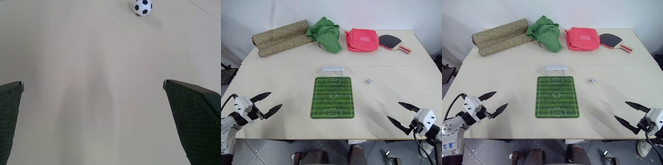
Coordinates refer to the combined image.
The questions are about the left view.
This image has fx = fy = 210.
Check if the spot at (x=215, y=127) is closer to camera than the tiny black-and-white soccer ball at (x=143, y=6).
Yes
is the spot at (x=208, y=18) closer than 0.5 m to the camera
Yes
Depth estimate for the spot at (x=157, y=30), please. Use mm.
272 mm
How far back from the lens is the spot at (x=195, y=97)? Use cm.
8.1 cm
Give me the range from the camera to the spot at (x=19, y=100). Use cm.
9.7 cm
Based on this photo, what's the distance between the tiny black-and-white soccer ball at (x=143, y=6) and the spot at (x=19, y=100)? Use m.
0.218 m
